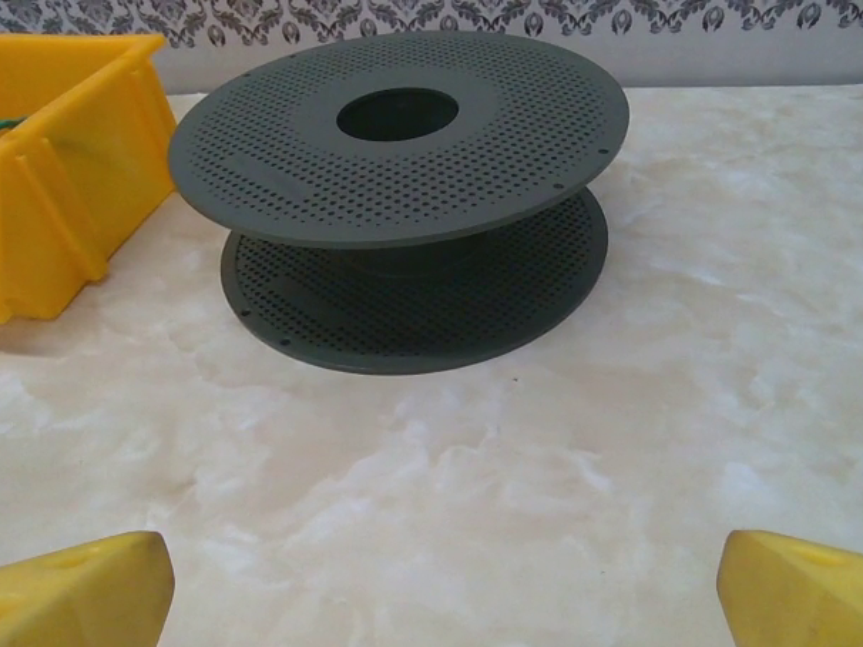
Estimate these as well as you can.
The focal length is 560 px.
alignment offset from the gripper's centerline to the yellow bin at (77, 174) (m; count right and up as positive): -0.174, 0.032
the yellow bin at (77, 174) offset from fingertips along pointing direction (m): 0.206
